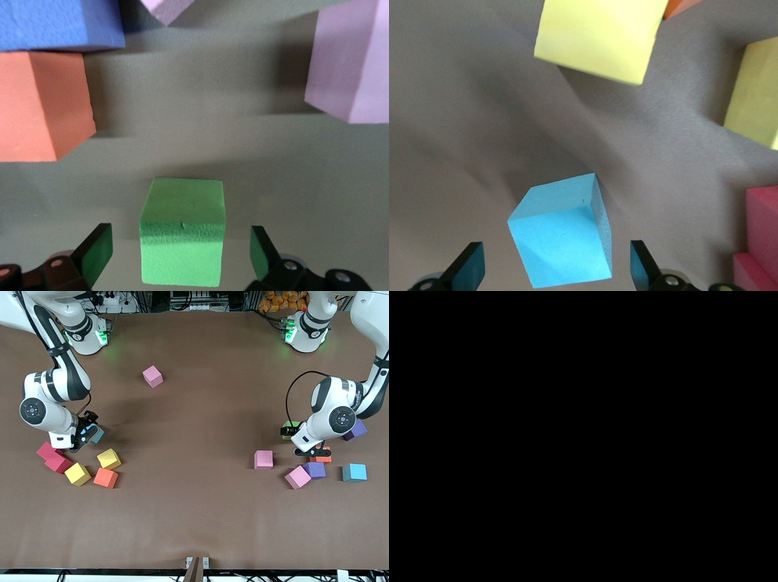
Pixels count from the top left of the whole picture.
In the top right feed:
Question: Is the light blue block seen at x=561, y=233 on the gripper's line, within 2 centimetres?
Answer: Yes

